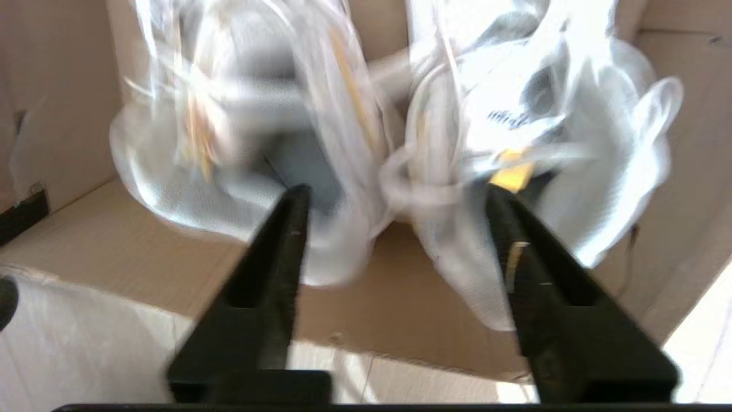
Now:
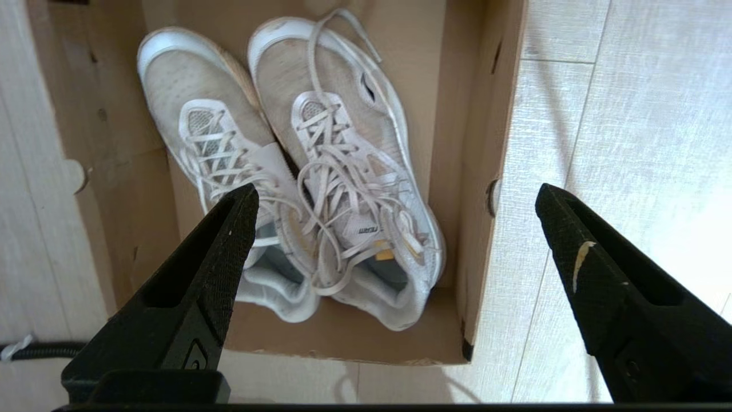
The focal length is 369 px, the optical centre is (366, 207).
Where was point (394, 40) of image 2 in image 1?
out of view
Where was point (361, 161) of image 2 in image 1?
out of view
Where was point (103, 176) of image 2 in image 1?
out of view
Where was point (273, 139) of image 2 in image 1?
out of view
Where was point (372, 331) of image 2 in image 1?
[444, 312]
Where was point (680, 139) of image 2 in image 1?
out of view
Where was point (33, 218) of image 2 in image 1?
out of view
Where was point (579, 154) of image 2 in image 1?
out of view
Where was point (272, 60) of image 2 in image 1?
out of view
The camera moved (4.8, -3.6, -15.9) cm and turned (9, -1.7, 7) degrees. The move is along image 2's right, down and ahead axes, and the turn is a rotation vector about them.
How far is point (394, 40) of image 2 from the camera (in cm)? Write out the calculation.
Same point in image 1: out of view, so can't triangulate
Estimated depth ≈ 33.9 cm
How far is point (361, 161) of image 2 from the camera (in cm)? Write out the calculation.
Same point in image 1: out of view, so can't triangulate
Estimated depth ≈ 31.4 cm
